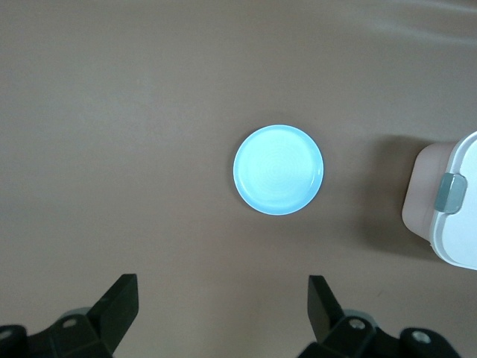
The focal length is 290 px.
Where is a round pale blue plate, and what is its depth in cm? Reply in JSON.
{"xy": [279, 168], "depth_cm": 60.5}
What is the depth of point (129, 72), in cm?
57.5
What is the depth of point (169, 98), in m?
0.58
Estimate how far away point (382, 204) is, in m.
0.63
